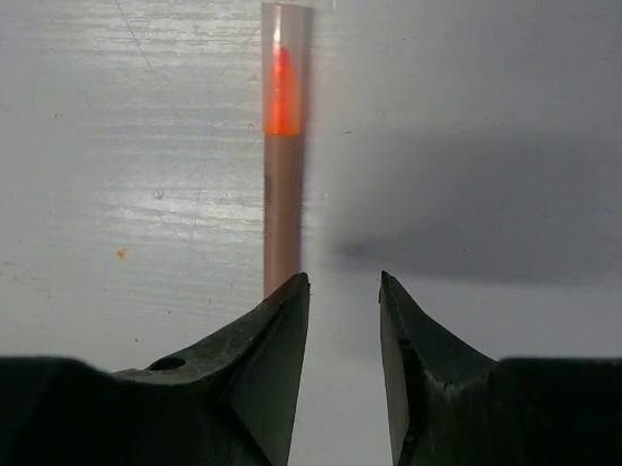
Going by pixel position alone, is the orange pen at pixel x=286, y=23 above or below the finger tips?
above

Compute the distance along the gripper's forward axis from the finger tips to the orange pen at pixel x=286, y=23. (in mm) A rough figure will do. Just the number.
55

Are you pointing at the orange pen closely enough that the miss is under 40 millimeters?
no

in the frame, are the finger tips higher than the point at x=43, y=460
yes

